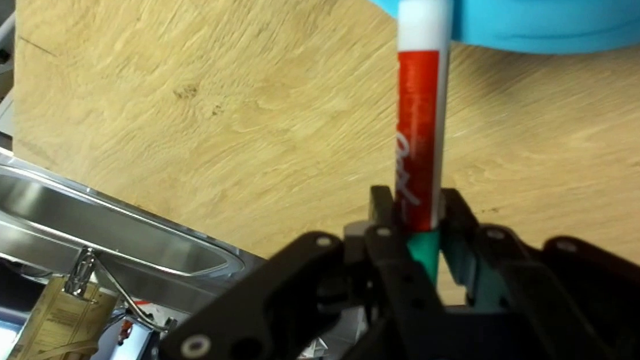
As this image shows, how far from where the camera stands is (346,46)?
0.798 feet

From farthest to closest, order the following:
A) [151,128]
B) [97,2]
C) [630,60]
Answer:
[151,128]
[97,2]
[630,60]

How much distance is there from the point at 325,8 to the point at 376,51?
0.040 m

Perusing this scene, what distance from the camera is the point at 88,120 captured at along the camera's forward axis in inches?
15.43

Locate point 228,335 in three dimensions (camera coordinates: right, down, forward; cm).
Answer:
(-1.8, 3.1, 8.6)

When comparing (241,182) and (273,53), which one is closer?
(273,53)

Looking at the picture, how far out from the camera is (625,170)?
0.935 feet

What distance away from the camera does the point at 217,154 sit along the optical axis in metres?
0.394

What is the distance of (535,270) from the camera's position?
100 millimetres

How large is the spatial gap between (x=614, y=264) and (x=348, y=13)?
170 mm

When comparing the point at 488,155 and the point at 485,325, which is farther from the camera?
the point at 488,155

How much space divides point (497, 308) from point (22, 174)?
0.677 m

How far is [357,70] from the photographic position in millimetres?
258

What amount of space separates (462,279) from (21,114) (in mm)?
441

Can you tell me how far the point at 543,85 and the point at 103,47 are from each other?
28.4 cm

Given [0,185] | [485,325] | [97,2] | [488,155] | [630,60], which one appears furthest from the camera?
[0,185]

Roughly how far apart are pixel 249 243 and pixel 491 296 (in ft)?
1.771

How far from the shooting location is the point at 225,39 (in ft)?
0.850

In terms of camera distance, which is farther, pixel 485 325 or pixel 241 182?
pixel 241 182

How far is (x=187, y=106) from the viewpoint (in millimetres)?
334

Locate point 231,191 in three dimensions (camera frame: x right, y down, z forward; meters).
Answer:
(-0.098, 0.013, 0.468)

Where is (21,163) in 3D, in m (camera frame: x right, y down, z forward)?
(-0.411, -0.023, 0.593)

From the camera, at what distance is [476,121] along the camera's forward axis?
0.915ft
